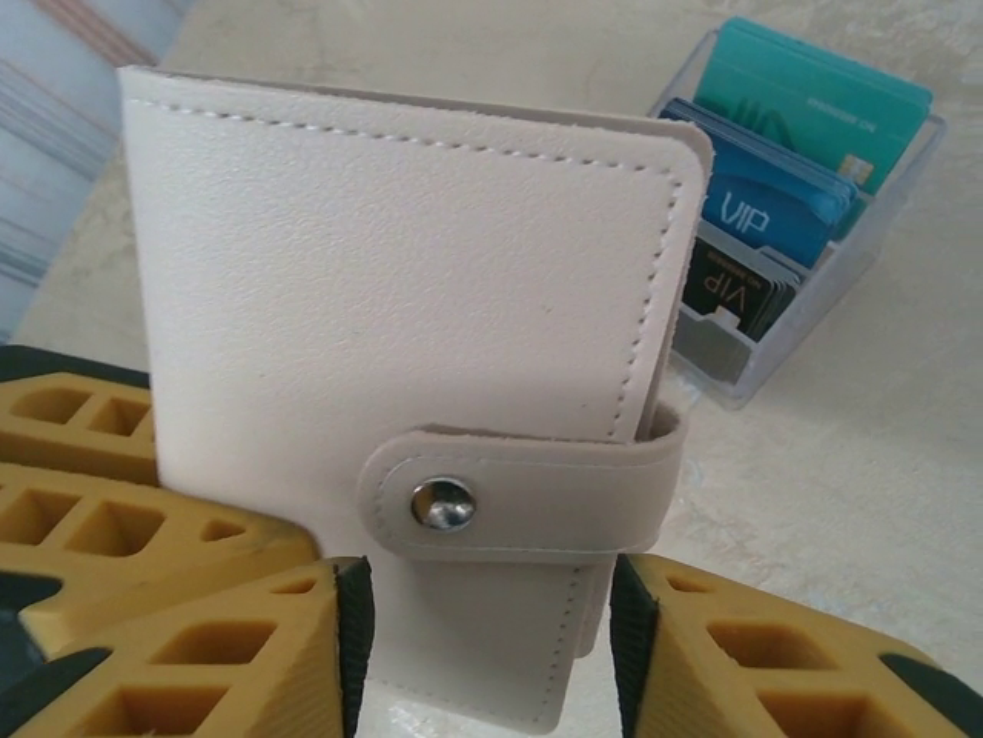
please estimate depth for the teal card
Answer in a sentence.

I'd say 224 millimetres.

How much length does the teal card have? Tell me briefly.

close to 85 millimetres

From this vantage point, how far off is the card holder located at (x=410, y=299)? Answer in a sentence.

The depth is 77 millimetres.

